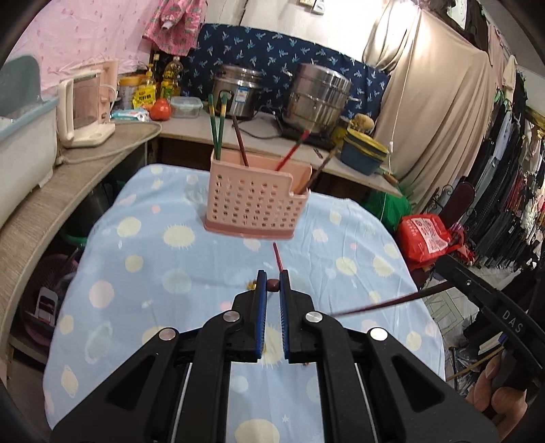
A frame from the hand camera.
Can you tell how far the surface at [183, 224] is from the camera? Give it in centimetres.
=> 38.5 cm
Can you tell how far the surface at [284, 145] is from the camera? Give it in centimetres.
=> 81.1 cm
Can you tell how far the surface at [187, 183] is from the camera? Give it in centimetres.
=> 46.0 cm
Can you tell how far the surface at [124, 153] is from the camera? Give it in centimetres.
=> 41.7 cm
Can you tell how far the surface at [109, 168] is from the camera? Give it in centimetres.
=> 36.3 cm
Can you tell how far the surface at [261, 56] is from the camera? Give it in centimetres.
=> 89.9 cm
